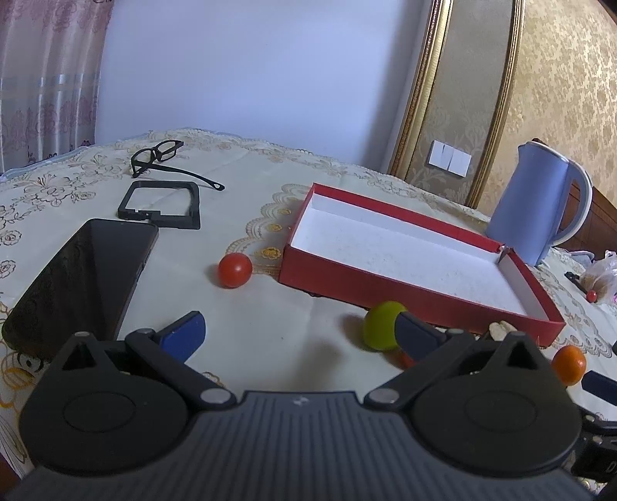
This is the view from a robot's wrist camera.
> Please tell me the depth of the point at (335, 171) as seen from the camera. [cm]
Approximately 61.4 centimeters.
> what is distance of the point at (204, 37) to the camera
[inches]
Approximately 31.5 inches.
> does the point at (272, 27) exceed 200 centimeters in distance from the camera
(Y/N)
N.
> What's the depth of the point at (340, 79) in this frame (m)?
Approximately 0.883 meters.
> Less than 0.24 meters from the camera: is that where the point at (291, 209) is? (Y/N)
N.
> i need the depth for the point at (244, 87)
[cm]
Approximately 89.6 centimeters.
